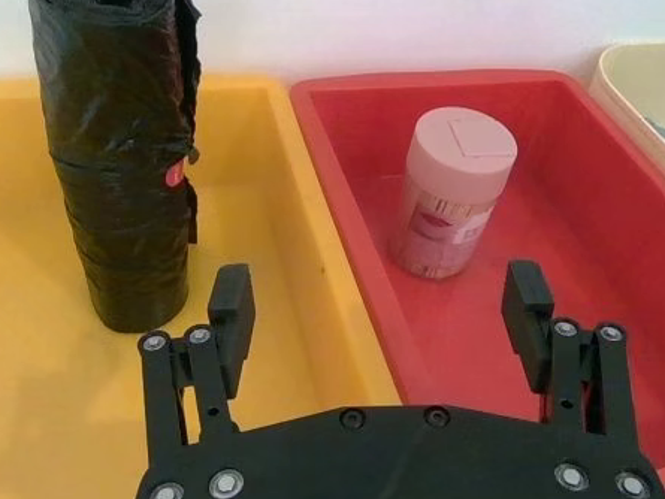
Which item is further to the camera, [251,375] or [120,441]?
[251,375]

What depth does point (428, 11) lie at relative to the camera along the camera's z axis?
1.053 feet

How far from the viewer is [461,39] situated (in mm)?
342

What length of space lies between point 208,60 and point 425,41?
0.124 metres

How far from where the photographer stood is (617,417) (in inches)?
5.29

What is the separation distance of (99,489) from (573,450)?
0.192 metres

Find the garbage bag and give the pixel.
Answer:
[117,126]

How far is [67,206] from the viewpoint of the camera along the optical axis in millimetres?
232

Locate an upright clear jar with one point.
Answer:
[452, 191]

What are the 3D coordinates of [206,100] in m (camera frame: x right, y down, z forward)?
(-0.066, -0.078, 0.310)

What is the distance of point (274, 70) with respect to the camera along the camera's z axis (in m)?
0.315

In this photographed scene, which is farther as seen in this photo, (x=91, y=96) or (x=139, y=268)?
(x=139, y=268)

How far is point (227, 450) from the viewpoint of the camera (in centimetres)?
12.5

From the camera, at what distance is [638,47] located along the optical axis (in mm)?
394

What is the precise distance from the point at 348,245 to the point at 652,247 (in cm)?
17.9

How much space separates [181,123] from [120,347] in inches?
4.74

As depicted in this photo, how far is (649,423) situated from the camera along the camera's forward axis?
291mm

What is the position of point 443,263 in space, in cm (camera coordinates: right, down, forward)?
(6.1, 0.8, 32.4)

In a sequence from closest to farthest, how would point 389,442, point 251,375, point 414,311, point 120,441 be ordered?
point 389,442, point 120,441, point 251,375, point 414,311
